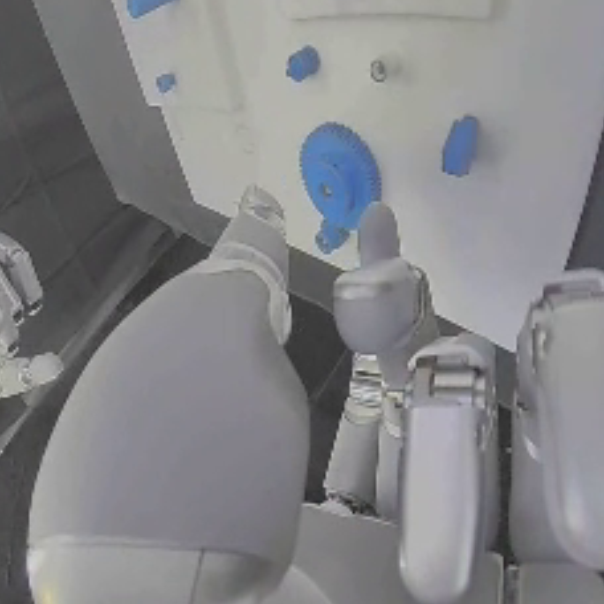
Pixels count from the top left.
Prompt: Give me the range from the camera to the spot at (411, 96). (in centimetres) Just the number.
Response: 17

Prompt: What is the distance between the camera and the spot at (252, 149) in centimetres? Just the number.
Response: 30

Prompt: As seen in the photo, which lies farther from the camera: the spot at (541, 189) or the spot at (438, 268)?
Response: spot at (438, 268)

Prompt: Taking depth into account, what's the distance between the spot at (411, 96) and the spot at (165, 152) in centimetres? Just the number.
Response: 35

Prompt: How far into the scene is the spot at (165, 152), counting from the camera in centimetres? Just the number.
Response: 43

